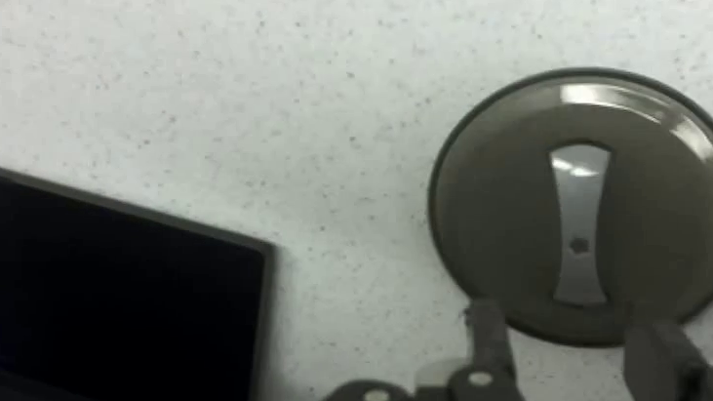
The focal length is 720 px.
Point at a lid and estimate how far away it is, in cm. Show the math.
Pixel: (671, 205)
Endpoints: (589, 68), (589, 346)
Size in pixels = 346 - 68 = 278 px
Actual size ≈ 10.8 cm
Distance = focal length × actual size / size in pixels = 720 × 10.8 / 278 = 28.0 cm
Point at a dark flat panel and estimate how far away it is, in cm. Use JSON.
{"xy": [193, 293], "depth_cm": 29.7}
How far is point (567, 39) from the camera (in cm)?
24.7
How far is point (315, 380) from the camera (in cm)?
32.3
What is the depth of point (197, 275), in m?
0.294
